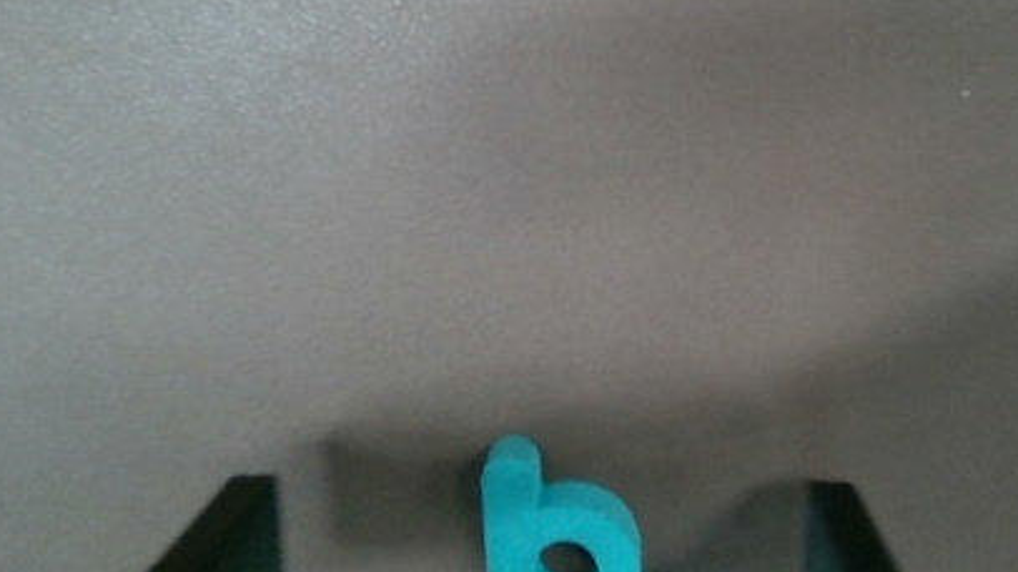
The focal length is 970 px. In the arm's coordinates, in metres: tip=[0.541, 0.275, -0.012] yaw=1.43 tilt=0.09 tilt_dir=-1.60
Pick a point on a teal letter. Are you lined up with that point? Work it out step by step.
Teal letter: pixel (527, 515)
Spot straight below the gripper: (551, 510)
Gap right in the picture: about -0.001 m
Gap up in the picture: about 0.007 m
Picture right, in the arm's axes = (cos(yaw), sin(yaw)) = (cos(1.43), sin(1.43)) = (0.140, 0.990)
Picture up, in the arm's axes = (-sin(yaw), cos(yaw)) = (-0.990, 0.140)
Move = gap right * picture right + gap up * picture up = -0.001 * (0.140, 0.990) + 0.007 * (-0.990, 0.140) = (-0.007, 0.000) m
Goal = tip + move = (0.541, 0.275) + (-0.007, 0.000) = (0.534, 0.275) m
Length of the move = sqrt((-0.007)^2 + 0.000^2) = 0.007 m
Lined up (within 0.02 m)? 0.007 < 0.02, so yes
